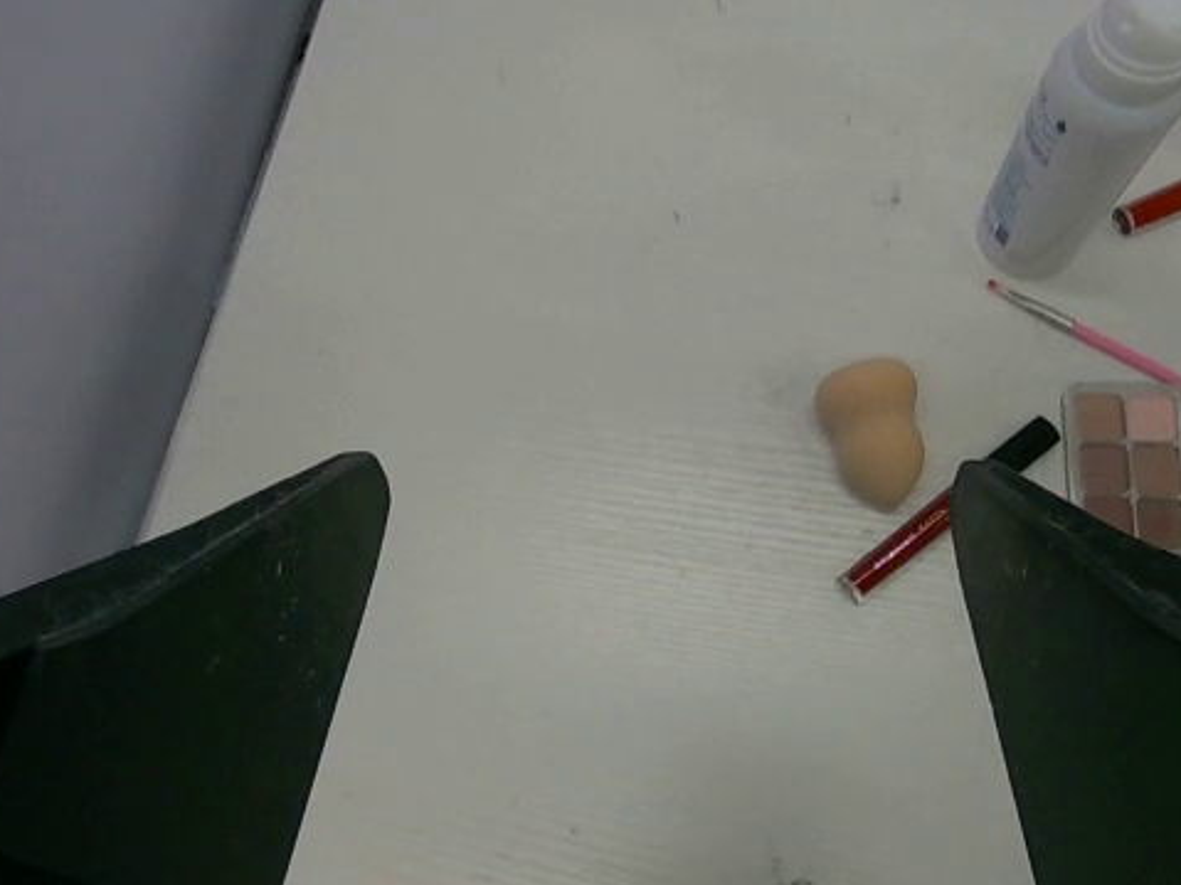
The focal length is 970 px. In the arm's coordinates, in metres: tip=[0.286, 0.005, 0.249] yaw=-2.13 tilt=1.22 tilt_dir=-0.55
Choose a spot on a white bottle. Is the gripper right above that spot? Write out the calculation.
White bottle: at (1115, 82)
Where the gripper would land: (719, 616)
Offset right in the image: about 0.122 m
Offset up in the image: about 0.137 m
Image right, in the arm's axes = (cos(yaw), sin(yaw)) = (cos(-2.13), sin(-2.13)) = (-0.531, -0.848)
Image up, in the arm's axes = (-sin(yaw), cos(yaw)) = (0.848, -0.531)
Move = offset right * image right + offset up * image up = 0.122 * (-0.531, -0.848) + 0.137 * (0.848, -0.531) = (0.051, -0.176) m
New position = tip + move = (0.286, 0.005) + (0.051, -0.176) = (0.337, -0.171) m
Length of the move = sqrt(0.051^2 + (-0.176)^2) = 0.183 m
Lined up (within 0.02 m)? 0.183 >= 0.02, so no
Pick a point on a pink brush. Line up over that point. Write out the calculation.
Pink brush: at (1039, 309)
Where the gripper would land: (719, 616)
Offset right in the image: about 0.134 m
Offset up in the image: about 0.122 m
Image right, in the arm's axes = (cos(yaw), sin(yaw)) = (cos(-2.13), sin(-2.13)) = (-0.531, -0.848)
Image up, in the arm's axes = (-sin(yaw), cos(yaw)) = (0.848, -0.531)
Move = offset right * image right + offset up * image up = 0.134 * (-0.531, -0.848) + 0.122 * (0.848, -0.531) = (0.032, -0.178) m
New position = tip + move = (0.286, 0.005) + (0.032, -0.178) = (0.318, -0.173) m
Length of the move = sqrt(0.032^2 + (-0.178)^2) = 0.181 m
Lined up before moving (within 0.02 m)? 0.181 >= 0.02, so no
